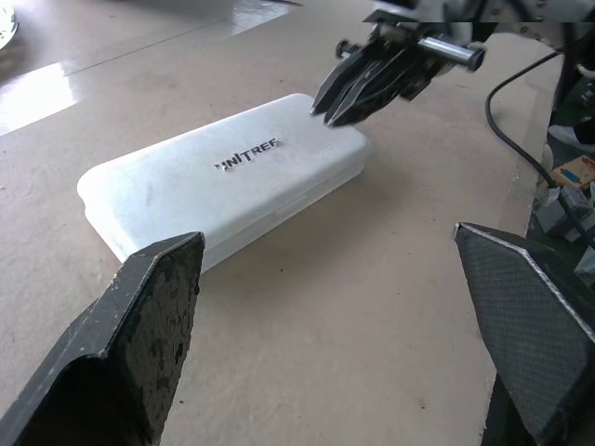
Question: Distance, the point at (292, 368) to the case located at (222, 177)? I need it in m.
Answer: 0.120 metres

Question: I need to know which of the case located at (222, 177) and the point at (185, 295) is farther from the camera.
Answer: The case located at (222, 177)

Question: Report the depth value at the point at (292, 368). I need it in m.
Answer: 0.184 metres

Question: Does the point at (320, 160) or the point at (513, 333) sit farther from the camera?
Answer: The point at (320, 160)

